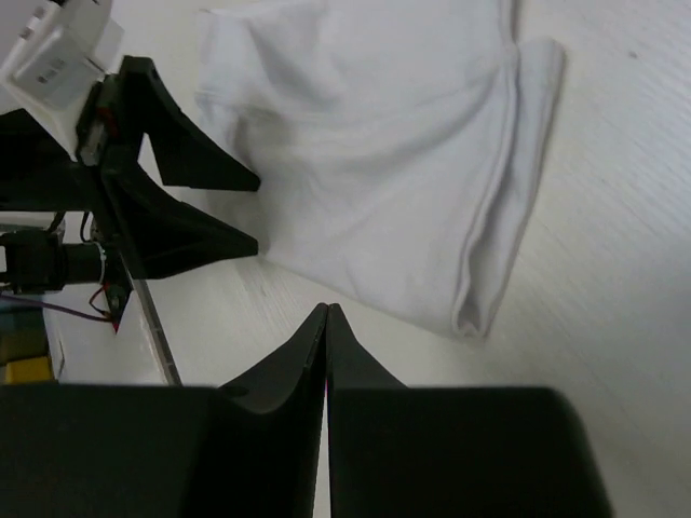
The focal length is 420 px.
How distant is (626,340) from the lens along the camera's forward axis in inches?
6.82

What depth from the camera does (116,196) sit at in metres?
0.24

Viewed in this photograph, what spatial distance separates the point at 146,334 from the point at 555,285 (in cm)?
51.7

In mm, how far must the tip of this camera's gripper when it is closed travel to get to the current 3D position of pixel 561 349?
115

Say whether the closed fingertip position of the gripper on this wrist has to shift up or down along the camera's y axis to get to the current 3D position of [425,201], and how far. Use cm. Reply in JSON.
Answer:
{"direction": "up", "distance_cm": 5.3}

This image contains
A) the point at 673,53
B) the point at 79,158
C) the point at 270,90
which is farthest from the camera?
the point at 270,90

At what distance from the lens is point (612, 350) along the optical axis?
0.581 ft

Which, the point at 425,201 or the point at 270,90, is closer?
the point at 425,201

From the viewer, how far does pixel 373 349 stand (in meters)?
0.28

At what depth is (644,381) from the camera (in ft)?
0.56

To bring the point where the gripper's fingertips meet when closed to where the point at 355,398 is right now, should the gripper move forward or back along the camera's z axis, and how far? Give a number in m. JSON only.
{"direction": "back", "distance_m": 0.116}

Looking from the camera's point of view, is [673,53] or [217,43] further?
[217,43]

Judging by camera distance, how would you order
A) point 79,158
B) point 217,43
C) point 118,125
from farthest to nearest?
point 217,43 > point 118,125 > point 79,158

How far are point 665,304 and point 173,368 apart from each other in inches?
19.75

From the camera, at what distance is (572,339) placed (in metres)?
0.19

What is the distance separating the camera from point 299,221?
319 mm

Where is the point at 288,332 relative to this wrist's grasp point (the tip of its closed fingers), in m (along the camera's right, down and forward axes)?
(-0.039, 0.037, 0.189)

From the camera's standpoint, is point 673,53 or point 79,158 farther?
point 79,158

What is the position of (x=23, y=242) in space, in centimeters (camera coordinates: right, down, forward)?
(-42.4, -3.1, 54.9)

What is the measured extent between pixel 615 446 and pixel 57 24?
0.31m

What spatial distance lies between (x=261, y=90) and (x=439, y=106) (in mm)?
180

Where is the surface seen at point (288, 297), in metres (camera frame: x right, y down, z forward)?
(-0.045, 0.025, 0.336)

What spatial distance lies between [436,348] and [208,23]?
1.248 ft

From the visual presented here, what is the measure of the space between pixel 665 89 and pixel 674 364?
106 mm

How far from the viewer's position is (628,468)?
174 mm

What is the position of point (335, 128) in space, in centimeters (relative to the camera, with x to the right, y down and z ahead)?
(-0.7, -9.3, 28.8)

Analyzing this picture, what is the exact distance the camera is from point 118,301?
0.63m
